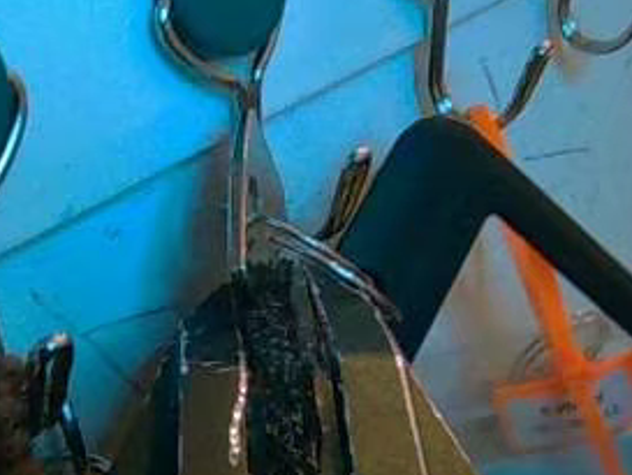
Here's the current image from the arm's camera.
Prompt: Please report the distance between the lens and point <302, 406>.
A: 2 inches
B: 3 inches
C: 6 inches
D: 5 inches
Response: B

Prompt: is the camera less than 2.5 inches away from point <89, 230>
A: No
B: Yes
Response: A

Prompt: please estimate depth for point <17, 184>
A: 6 inches
B: 4 inches
Response: B

Prompt: Report the depth difference of point <630, 378> with respect to point <327, 42>.
A: 2 inches
B: 1 inch
Response: B

Prompt: how far is point <327, 42> from point <630, 378> in real life
A: 3 inches
B: 5 inches
Response: A

